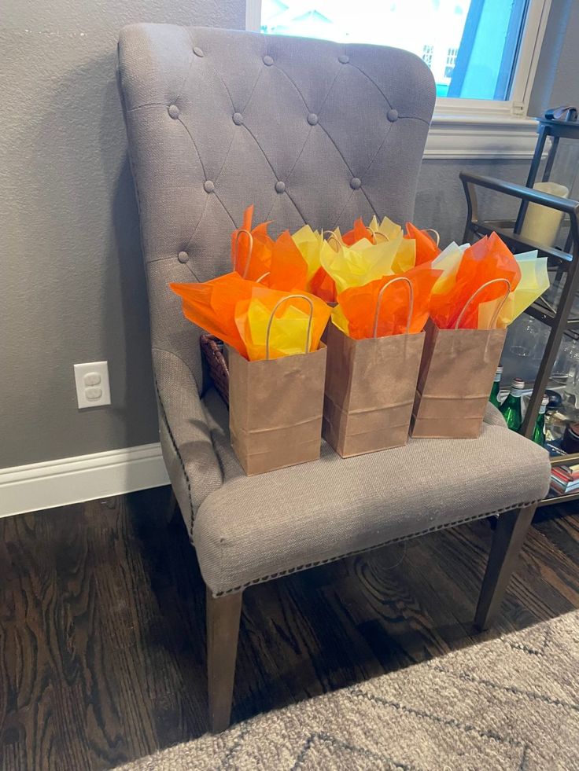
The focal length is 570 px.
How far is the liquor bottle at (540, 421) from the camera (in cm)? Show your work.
Endpoints: (544, 395), (539, 445)
True size ≈ 13.3 cm
Size in the image = √((544 - 539)² + (445 - 395)²) = 50 px
Distance = focal length · true size / size in the image = 570 · 13.3 / 50 = 151.6 cm
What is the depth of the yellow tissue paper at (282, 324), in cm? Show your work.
Endpoints: (234, 318), (329, 318)
True size ≈ 13.4 cm
Size in the image = 329 - 234 = 95 px
Distance = focal length · true size / size in the image = 570 · 13.4 / 95 = 80.4 cm
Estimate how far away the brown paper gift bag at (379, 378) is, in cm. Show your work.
Endpoints: (377, 280), (369, 453)
True size ≈ 27.5 cm
Size in the image = √((377 - 369)² + (453 - 280)²) = 173 px
Distance = focal length · true size / size in the image = 570 · 27.5 / 173 = 90.6 cm
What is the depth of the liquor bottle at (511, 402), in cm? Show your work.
Endpoints: (516, 378), (513, 431)
True size ≈ 13.8 cm
Size in the image = √((516 - 513)² + (431 - 378)²) = 53 px
Distance = focal length · true size / size in the image = 570 · 13.8 / 53 = 148.4 cm
